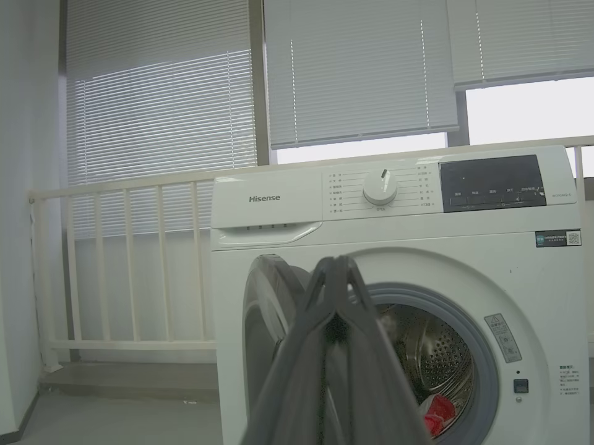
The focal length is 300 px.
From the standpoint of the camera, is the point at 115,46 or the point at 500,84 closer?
the point at 500,84

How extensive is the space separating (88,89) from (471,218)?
1.856 meters

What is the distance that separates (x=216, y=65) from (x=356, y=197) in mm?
1254

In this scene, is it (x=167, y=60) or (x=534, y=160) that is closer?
(x=534, y=160)

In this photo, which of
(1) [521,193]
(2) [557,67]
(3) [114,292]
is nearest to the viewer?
(1) [521,193]

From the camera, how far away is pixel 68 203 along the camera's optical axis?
143.6cm

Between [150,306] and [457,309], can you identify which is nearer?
[457,309]

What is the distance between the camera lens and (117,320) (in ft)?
4.752

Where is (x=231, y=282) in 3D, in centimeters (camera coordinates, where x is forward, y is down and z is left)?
(52.2, 10.0, 10.8)

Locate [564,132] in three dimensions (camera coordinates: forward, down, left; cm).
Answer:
(108.3, -37.1, -109.8)

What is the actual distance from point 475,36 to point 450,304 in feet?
4.111

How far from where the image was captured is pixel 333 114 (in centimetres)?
129.9

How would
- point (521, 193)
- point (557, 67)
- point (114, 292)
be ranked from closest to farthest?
point (521, 193) → point (557, 67) → point (114, 292)

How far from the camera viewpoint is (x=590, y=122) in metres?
1.059

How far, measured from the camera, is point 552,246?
0.395 meters

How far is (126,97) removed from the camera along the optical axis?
1524 mm

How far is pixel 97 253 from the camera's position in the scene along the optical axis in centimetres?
141.3

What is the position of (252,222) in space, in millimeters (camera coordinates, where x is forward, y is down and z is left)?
(516, 2, 72)

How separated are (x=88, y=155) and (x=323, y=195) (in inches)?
60.92

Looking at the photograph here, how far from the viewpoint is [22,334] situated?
4.427 ft

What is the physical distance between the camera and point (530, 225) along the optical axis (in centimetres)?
40.4

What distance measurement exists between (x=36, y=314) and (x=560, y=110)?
2.468m

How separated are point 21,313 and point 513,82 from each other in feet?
7.436
